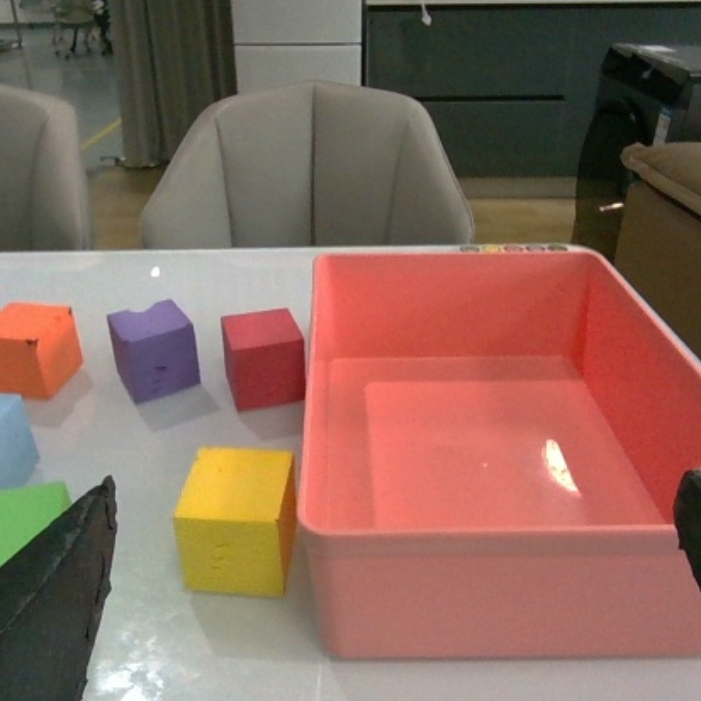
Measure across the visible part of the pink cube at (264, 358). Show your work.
Actual size ≈ 8.1 cm
Endpoints: (258, 311), (271, 405)
Size in the image = √((271 − 258)² + (405 − 311)²) = 95 px
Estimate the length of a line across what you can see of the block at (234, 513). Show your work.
Actual size ≈ 8.5 cm
Endpoints: (234, 448), (234, 593)
Size in the image = 593 − 448 = 145 px
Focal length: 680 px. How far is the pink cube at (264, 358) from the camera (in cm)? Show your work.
Distance = focal length × actual size / size in the image = 680 × 8.1 / 95 = 58.0 cm
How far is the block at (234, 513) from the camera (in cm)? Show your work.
Distance = focal length × actual size / size in the image = 680 × 8.5 / 145 = 39.9 cm
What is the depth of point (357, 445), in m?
0.528
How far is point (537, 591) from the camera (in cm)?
32.8
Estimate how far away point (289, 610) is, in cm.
39.8
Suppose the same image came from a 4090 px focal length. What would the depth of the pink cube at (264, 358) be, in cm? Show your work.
Distance = focal length × actual size / size in the image = 4090 × 8.1 / 95 = 348.7 cm
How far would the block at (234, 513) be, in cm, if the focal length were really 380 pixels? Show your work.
Distance = focal length × actual size / size in the image = 380 × 8.5 / 145 = 22.3 cm
